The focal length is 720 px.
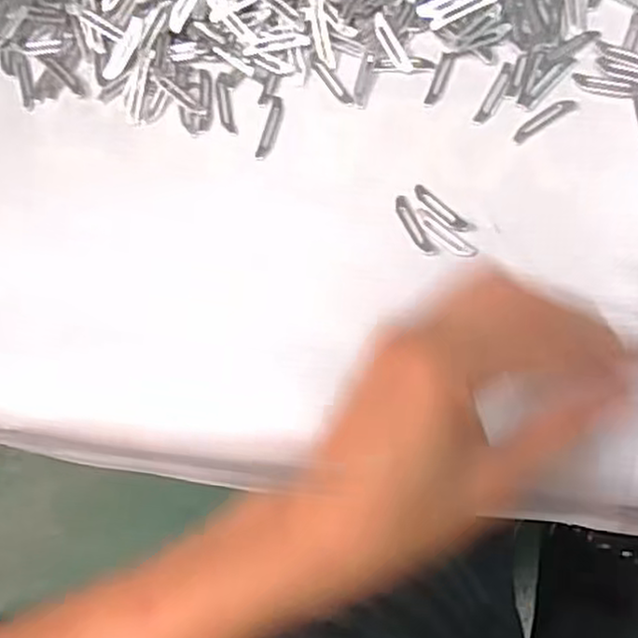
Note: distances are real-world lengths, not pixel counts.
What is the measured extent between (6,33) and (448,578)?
384 millimetres

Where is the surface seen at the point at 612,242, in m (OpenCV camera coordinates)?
(0.138, -0.035, 0.337)

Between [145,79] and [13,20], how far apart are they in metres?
0.082

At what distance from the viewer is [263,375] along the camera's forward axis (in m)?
0.356

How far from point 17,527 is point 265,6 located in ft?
3.460

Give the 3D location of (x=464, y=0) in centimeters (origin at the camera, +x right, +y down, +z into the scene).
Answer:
(7.1, -15.2, 36.4)

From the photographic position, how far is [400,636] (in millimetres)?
362

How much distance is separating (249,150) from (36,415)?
176 millimetres

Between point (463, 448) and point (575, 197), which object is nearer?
point (463, 448)

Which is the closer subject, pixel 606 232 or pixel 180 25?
pixel 606 232

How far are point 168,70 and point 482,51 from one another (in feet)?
0.517

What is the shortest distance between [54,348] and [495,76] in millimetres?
261

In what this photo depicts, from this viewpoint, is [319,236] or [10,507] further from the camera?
[10,507]

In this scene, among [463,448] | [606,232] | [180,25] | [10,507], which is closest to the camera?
[463,448]

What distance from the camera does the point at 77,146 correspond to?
0.399 m

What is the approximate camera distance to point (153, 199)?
38.6 cm

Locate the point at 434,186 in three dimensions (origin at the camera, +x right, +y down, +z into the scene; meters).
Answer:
(0.057, -0.063, 0.357)

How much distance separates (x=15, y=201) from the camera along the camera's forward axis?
39.7 cm

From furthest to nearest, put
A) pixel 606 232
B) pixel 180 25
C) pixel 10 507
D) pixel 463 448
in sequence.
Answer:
pixel 10 507, pixel 180 25, pixel 606 232, pixel 463 448

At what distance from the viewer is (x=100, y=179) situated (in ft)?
1.289

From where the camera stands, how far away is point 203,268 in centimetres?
37.5

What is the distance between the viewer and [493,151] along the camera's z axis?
0.355 meters

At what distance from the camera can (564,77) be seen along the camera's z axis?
1.158ft
